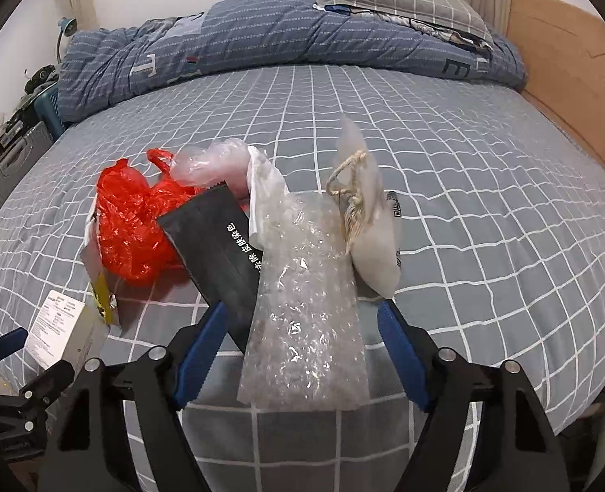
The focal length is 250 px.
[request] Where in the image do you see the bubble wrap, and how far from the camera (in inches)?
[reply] [307, 308], 5 in
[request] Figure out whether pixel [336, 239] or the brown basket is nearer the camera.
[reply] No brown basket visible
